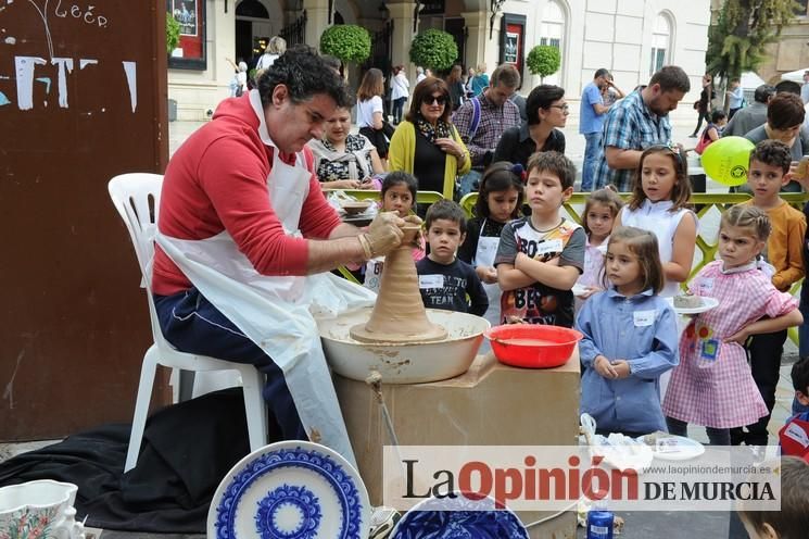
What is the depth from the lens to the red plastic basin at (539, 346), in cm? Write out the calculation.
Edges: (486, 333), (580, 340)
True size across the line of sight ≈ 30.3 cm
Size in pixels = √((580 − 486)² + (340 − 333)²) = 94 px
Focal length ≈ 820 px
Depth = focal length × true size / size in pixels = 820 × 30.3 / 94 = 264.3 cm
